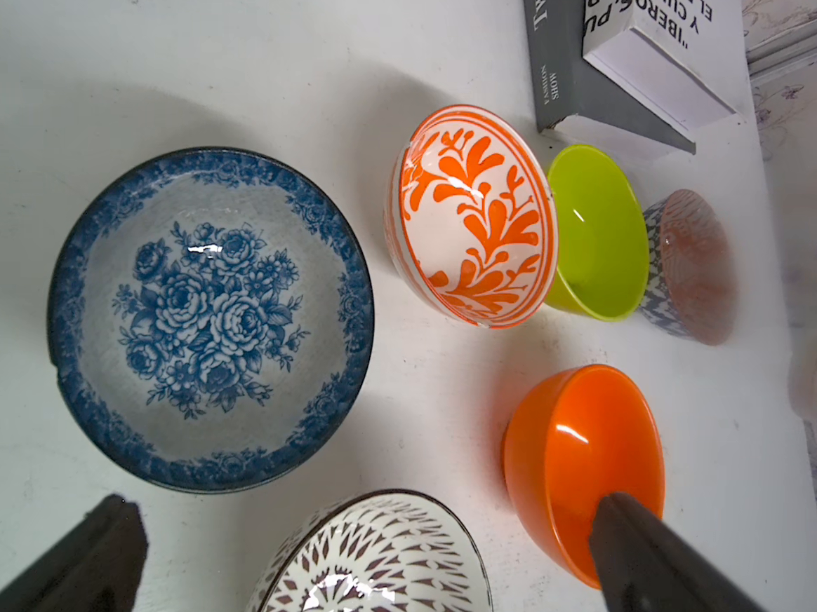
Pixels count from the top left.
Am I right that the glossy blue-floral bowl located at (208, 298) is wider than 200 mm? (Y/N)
N.
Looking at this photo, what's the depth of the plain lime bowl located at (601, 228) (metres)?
0.356 m.
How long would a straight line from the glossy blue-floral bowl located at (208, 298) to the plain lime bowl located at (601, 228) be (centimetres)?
28.7 cm.
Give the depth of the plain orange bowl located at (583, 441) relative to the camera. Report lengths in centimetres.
31.3 cm.
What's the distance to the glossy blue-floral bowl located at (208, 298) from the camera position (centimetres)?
21.7 cm.
